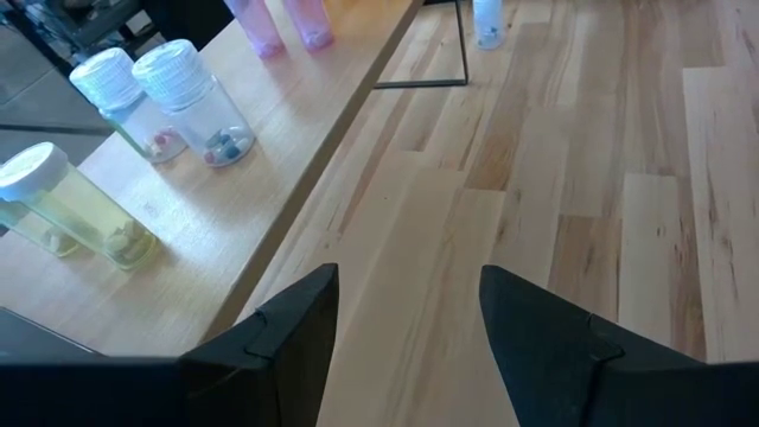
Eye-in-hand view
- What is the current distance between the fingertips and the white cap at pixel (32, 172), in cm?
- 15.0 centimetres
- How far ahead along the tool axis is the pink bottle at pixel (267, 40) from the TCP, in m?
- 0.221 metres
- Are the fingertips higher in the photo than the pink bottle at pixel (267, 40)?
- no
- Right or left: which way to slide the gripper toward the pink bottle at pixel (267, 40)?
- left
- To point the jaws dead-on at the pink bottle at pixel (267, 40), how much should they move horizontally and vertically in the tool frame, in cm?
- 9.8 centimetres left, 8.2 centimetres up
